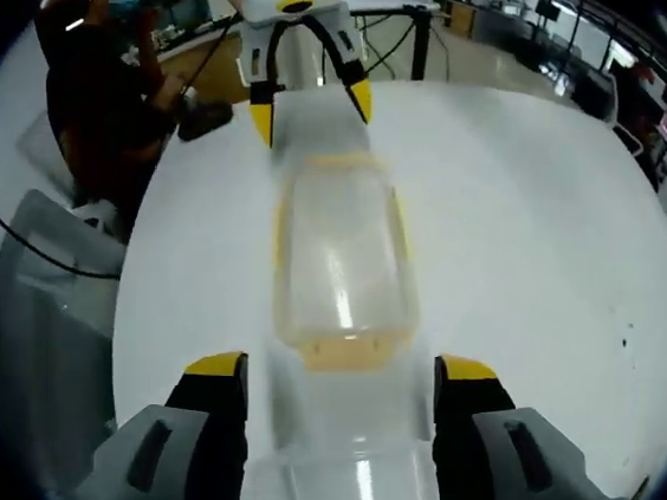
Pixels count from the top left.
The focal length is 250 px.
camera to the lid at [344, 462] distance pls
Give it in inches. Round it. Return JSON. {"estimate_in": 5}
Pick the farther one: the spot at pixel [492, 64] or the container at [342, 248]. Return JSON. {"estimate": "spot at pixel [492, 64]"}
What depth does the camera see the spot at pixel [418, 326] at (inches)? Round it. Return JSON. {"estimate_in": 7}
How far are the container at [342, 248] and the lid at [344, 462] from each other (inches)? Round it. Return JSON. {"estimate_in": 7}
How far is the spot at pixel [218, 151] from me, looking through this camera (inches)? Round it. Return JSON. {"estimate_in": 12}
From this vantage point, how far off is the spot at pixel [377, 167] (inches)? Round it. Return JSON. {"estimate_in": 10}
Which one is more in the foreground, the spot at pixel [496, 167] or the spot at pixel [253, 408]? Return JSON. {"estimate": "spot at pixel [253, 408]"}
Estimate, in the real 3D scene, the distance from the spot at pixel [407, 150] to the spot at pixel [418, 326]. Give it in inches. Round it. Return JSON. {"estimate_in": 8}
